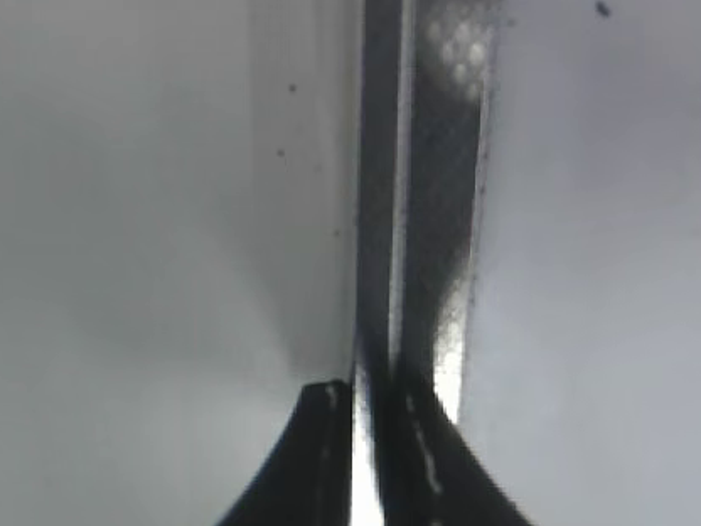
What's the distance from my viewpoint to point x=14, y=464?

Around 12.6 cm.

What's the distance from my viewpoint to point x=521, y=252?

Around 11.4 cm.

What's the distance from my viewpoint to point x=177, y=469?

Around 12.8 cm.

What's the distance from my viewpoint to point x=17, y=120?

Around 10.3 cm.

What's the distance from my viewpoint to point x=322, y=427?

Around 10.2 cm.

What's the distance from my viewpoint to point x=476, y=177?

Around 10.9 cm.

